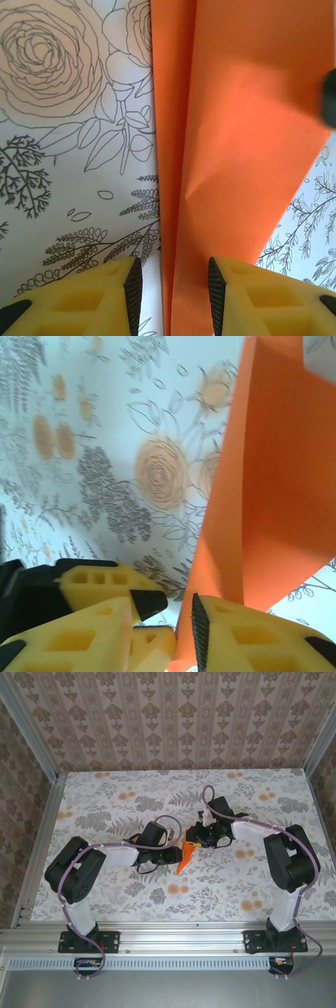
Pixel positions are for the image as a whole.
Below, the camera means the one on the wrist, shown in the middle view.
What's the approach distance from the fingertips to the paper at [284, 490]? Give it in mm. 25 mm forward.
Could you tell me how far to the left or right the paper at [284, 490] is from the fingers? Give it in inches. Close to 1.8 in to the right.
